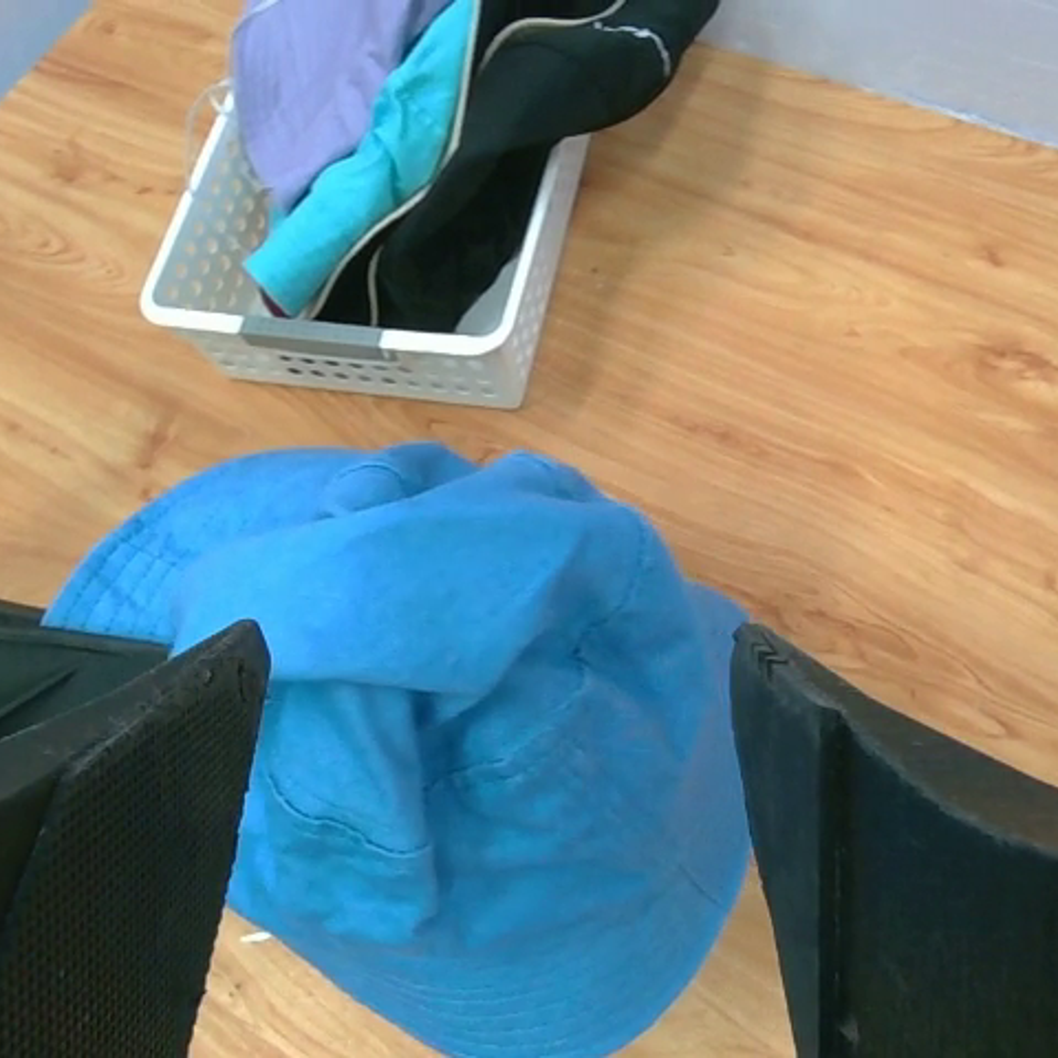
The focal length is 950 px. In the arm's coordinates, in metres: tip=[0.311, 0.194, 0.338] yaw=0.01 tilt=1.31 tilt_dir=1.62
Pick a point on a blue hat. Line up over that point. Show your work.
Blue hat: at (523, 596)
Where the gripper would land: (621, 862)
Error right in the image ≈ -0.005 m
Error up in the image ≈ 0.028 m
Image right, in the arm's axes = (cos(yaw), sin(yaw)) = (cos(0.01), sin(0.01)) = (1.000, 0.010)
Image up, in the arm's axes = (-sin(yaw), cos(yaw)) = (-0.010, 1.000)
Move = error right * image right + error up * image up = -0.005 * (1.000, 0.010) + 0.028 * (-0.010, 1.000) = (-0.005, 0.028) m
Target = tip + move = (0.311, 0.194) + (-0.005, 0.028) = (0.306, 0.222) m
Length of the move = sqrt((-0.005)^2 + 0.028^2) = 0.028 m
Already lined up (within 0.02 m)? 0.028 >= 0.02, so no
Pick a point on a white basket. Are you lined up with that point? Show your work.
White basket: at (472, 364)
Where the gripper would land: (621, 862)
Error right in the image ≈ -0.066 m
Error up in the image ≈ 0.240 m
Image right, in the arm's axes = (cos(yaw), sin(yaw)) = (cos(0.01), sin(0.01)) = (1.000, 0.010)
Image up, in the arm's axes = (-sin(yaw), cos(yaw)) = (-0.010, 1.000)
Move = error right * image right + error up * image up = -0.066 * (1.000, 0.010) + 0.240 * (-0.010, 1.000) = (-0.068, 0.239) m
Target = tip + move = (0.311, 0.194) + (-0.068, 0.239) = (0.243, 0.433) m
Length of the move = sqrt((-0.068)^2 + 0.239^2) = 0.248 m
Lined up (within 0.02 m)? 0.248 >= 0.02, so no
